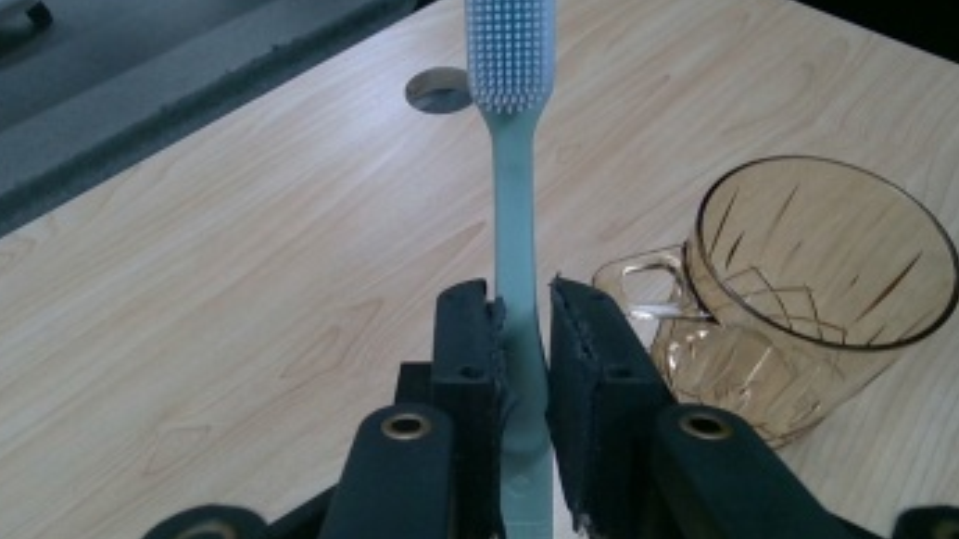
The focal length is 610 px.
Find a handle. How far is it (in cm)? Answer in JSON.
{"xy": [665, 259], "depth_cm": 20.7}
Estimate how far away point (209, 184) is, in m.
0.358
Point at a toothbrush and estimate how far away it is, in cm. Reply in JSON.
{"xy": [518, 54], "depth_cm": 9.8}
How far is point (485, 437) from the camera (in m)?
0.078
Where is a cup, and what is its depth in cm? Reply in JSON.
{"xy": [813, 268], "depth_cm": 23.9}
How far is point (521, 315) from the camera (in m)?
0.102
